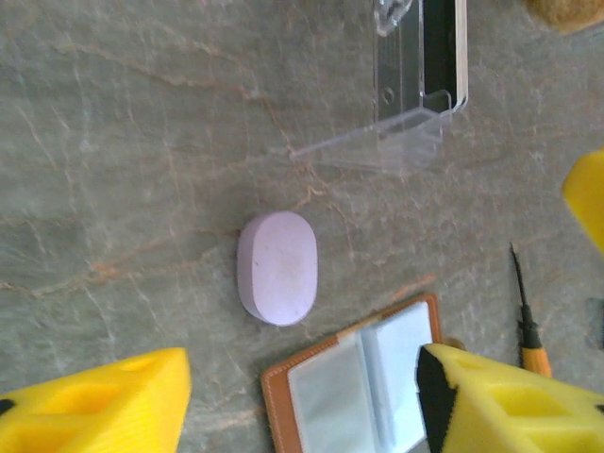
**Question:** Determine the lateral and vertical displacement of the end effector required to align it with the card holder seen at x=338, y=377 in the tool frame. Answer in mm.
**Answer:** Go 23 mm right and 113 mm down.

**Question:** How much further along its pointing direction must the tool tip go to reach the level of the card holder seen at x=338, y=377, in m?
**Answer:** 0.098 m.

